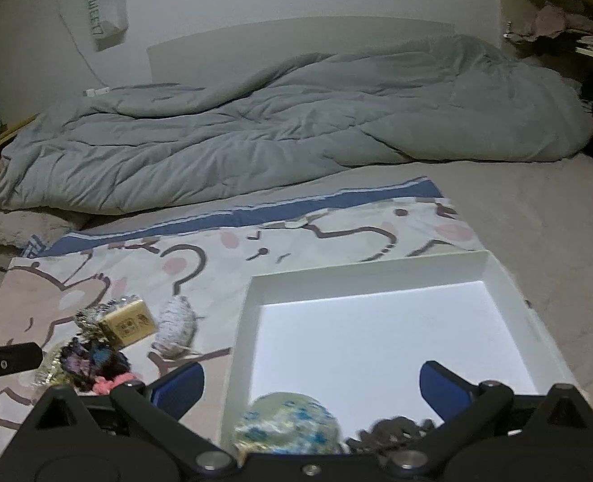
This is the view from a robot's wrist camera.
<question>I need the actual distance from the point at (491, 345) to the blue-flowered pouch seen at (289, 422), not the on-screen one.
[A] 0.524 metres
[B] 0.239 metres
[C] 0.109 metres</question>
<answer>[B] 0.239 metres</answer>
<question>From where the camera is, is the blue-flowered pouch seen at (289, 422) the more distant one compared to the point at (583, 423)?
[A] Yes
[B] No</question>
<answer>[A] Yes</answer>
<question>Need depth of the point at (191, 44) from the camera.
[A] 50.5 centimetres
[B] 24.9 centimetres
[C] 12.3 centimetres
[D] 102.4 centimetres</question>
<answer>[D] 102.4 centimetres</answer>
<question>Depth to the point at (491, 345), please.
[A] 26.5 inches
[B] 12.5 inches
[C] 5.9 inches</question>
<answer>[B] 12.5 inches</answer>
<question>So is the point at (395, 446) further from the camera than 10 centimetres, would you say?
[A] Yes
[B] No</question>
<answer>[A] Yes</answer>
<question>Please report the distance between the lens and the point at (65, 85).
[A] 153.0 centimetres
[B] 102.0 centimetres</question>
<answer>[B] 102.0 centimetres</answer>
